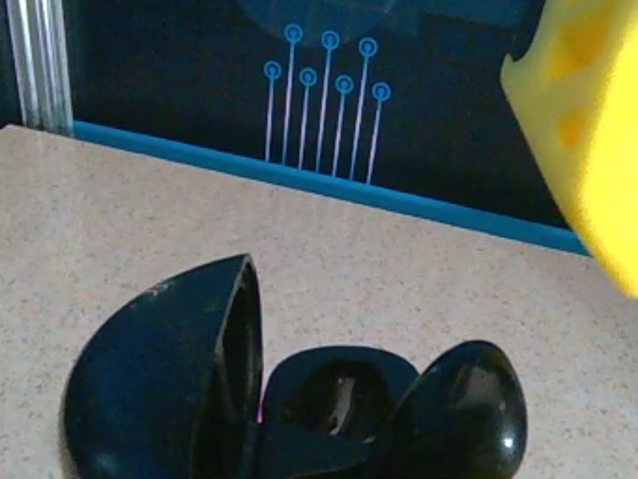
i need the depth for the spot at (257, 421) 8.4 centimeters
what depth is the lid located at (154, 433) at 6.0 centimeters
What's the distance to the spot at (203, 363) from the camera position? 6.6 centimeters
For this image, is the spot at (408, 156) less than 120 centimeters away from the camera? yes
What's the distance to the spot at (126, 212) from the camera position? 63.5 centimeters
Quick one: depth of the spot at (154, 393)? 6.3 centimeters
How far apart are the spot at (257, 421) and the lid located at (154, 433) in real space, point to point? 2.5 centimeters
